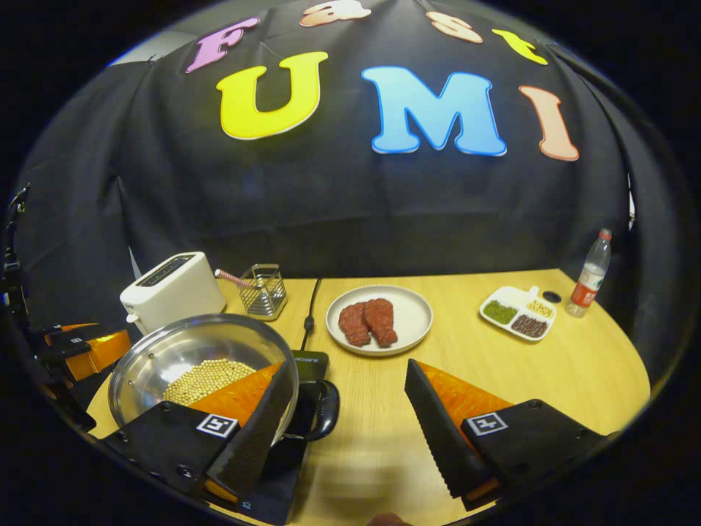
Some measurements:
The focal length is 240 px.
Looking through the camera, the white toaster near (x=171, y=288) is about 12.5 inches away.
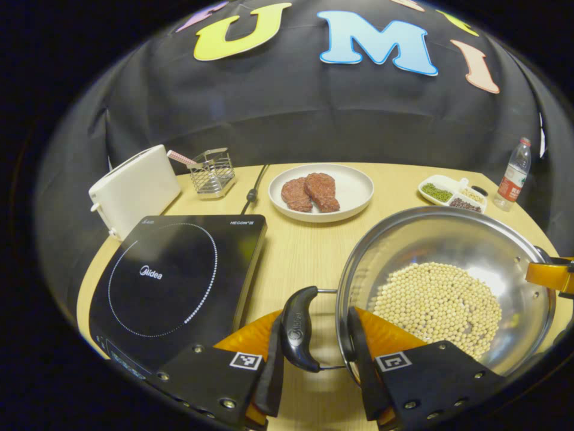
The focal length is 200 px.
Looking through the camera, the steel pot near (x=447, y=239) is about 7.3 inches away.
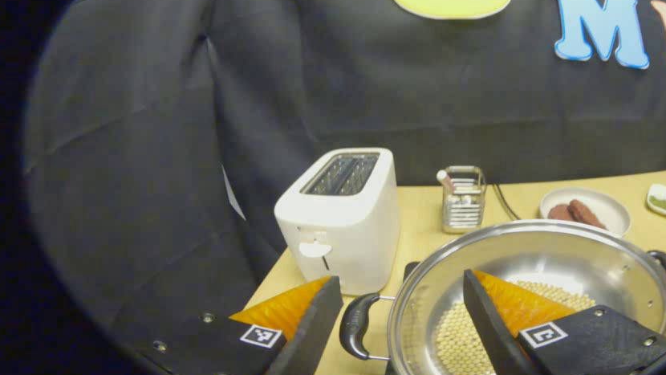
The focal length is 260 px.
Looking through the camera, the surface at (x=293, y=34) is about 20.7 inches away.
